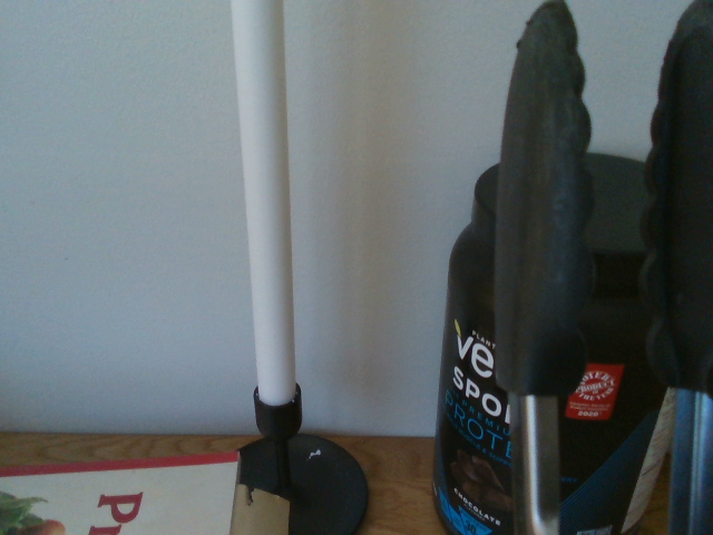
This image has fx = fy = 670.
Q1. Checking: how far is the dark protein jar at [602, 457] from my camera right now in cm? Number only.
A1. 32.7

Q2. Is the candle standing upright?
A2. Yes, the candle is upright in its holder.

Q3. Please give distance of the dark protein jar at [602, 457] from the white candle at [263, 201]. (Unit: cm) Number only.
A3. 20.3

Q4. Pick the farther one: the white candle at [263, 201] or the surface at [451, 406].
A4. surface at [451, 406]

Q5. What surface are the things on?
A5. A brown wooden surface

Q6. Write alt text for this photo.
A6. A white taper candle in a black holder stands near a dark tub of chocolate protein powder, with black-tipped tongs in the foreground.

